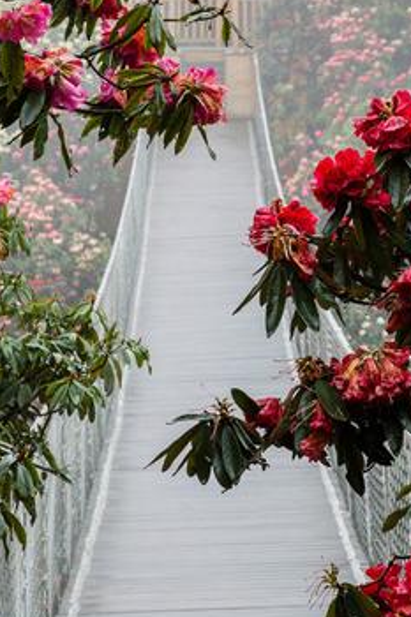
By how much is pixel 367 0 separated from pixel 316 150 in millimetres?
2713

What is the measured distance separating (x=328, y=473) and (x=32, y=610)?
2968 mm

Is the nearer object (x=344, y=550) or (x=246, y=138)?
(x=344, y=550)

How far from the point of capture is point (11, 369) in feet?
13.9

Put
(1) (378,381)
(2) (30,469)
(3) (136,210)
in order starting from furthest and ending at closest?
1. (3) (136,210)
2. (2) (30,469)
3. (1) (378,381)

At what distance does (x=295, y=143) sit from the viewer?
59.0 ft

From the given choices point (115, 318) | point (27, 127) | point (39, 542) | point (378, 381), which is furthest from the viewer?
point (115, 318)

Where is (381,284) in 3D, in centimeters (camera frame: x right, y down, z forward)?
(29, -4, 238)

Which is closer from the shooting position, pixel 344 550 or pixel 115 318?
pixel 344 550

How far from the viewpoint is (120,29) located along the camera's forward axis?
2784 mm

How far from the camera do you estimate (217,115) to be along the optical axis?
274 cm

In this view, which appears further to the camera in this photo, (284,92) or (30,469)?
(284,92)

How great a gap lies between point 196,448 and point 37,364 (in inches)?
71.0

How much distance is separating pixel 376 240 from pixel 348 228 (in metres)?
0.06

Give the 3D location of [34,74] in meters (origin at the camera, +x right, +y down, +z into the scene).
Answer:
(-0.31, -0.42, 2.62)

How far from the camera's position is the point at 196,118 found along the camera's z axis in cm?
273

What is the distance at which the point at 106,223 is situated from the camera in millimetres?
16918

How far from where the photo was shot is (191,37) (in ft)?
77.4

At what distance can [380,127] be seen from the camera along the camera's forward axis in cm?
223

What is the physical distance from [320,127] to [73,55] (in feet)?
51.8

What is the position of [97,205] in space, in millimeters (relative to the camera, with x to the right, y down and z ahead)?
(-1254, -1203, 17036)

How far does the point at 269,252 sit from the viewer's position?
7.48ft

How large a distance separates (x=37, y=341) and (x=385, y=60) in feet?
45.3
